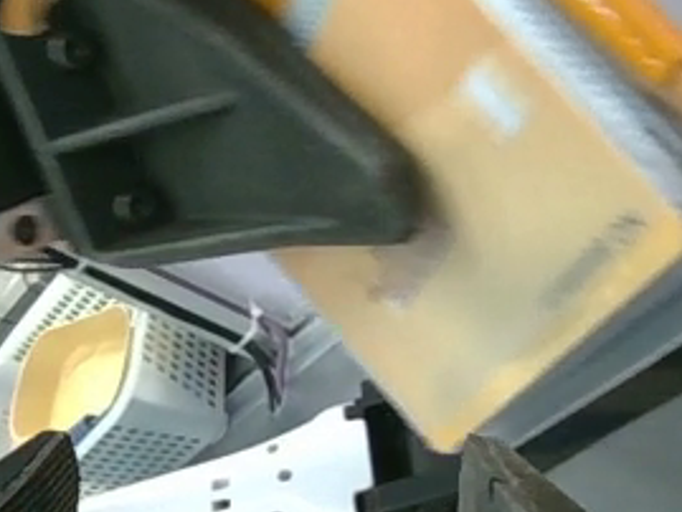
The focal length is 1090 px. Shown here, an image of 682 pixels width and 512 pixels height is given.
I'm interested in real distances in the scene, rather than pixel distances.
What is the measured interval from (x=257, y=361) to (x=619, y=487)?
355mm

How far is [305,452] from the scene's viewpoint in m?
0.439

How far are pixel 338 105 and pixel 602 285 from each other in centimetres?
4.5

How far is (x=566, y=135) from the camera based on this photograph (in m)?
0.118

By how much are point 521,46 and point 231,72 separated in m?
0.053

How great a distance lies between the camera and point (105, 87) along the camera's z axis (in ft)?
0.629

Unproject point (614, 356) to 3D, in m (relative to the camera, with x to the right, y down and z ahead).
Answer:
(0.033, 0.012, 0.131)

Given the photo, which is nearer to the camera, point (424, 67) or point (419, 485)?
point (424, 67)

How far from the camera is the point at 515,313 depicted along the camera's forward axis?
5.58 inches

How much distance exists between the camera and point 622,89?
0.368 feet

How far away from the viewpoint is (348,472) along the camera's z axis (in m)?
0.428

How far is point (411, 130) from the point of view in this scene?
0.142 meters

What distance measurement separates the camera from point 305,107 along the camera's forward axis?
14.9 centimetres

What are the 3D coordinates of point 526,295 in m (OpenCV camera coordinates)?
(0.023, 0.005, 0.139)

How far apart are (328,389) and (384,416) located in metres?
0.321

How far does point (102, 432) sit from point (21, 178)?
0.599 meters

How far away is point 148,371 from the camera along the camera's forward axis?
787 mm

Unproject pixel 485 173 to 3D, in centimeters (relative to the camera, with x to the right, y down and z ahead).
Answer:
(1.7, -1.0, 13.3)

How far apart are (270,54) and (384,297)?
4.1 centimetres

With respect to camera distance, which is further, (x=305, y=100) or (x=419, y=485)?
(x=419, y=485)
